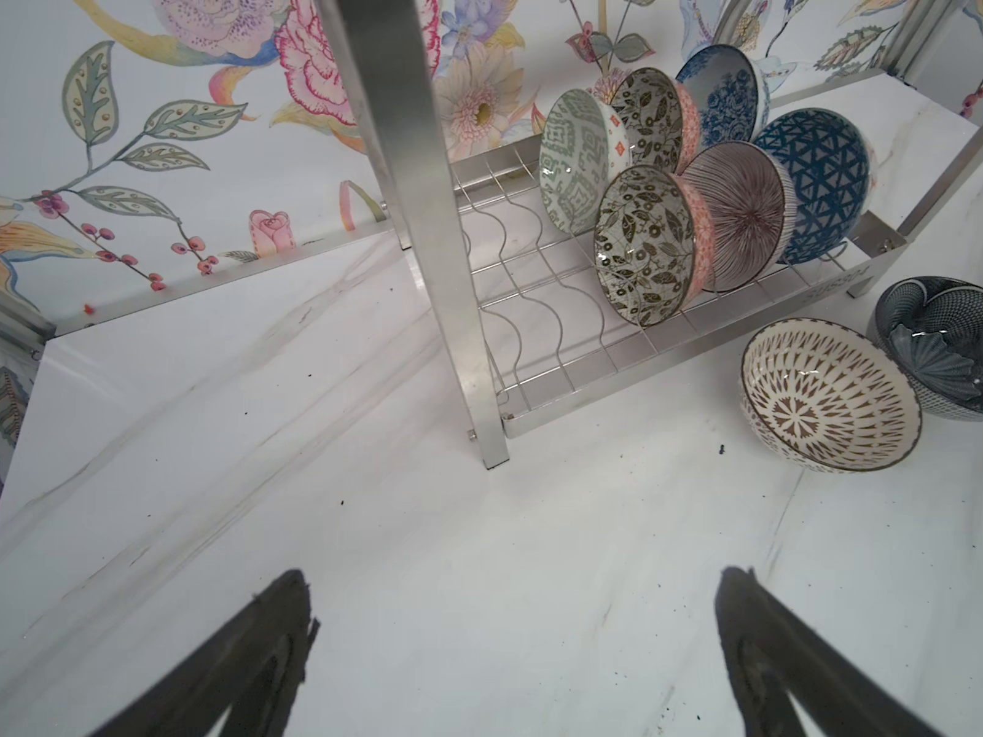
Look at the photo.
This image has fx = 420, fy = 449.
Which direction, left or right, would you tug the white-and-brown bowl @ column 830, row 396 to get it farther from the middle of the image? right
After spinning the image a full circle, would the dark grey bowl @ column 951, row 345 lie left or right of centre? right
